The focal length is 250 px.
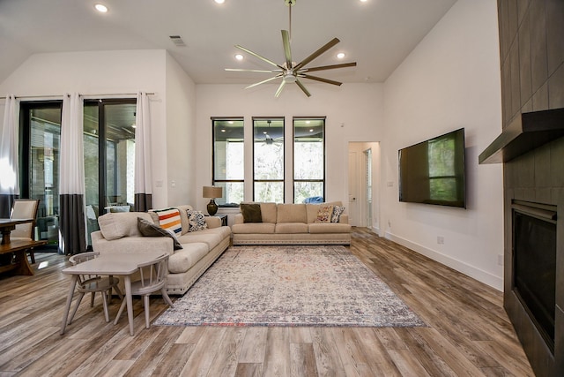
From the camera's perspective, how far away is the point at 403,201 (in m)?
4.79

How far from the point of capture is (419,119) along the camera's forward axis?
441 cm

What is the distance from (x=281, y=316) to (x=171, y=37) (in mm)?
4578

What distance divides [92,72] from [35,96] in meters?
1.09

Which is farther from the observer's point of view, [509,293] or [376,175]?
[376,175]

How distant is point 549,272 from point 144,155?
200 inches

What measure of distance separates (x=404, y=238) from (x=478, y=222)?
1.95m

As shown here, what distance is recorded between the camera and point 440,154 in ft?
12.0

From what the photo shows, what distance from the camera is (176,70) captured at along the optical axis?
4988 mm

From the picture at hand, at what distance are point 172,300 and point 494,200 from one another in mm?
3749

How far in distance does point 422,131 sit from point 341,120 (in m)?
2.15

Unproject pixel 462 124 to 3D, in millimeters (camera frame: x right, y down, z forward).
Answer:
(2448, -874, 3342)

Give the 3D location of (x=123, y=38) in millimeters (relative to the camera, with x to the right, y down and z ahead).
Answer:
(-2688, -2545, 4180)

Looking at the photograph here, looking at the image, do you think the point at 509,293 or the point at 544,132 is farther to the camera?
the point at 509,293

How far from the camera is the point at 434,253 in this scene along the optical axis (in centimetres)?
392

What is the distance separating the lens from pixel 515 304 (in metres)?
1.96

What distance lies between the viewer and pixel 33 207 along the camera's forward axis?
3680 mm

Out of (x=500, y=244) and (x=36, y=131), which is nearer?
(x=500, y=244)

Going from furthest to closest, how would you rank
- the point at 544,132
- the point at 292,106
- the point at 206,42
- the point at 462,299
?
the point at 292,106 > the point at 206,42 > the point at 462,299 > the point at 544,132

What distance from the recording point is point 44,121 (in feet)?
15.4

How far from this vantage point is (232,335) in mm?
1895

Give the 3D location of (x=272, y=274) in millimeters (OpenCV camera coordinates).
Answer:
(-124, 1142, 3285)

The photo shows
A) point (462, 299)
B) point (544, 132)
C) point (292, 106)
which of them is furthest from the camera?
point (292, 106)
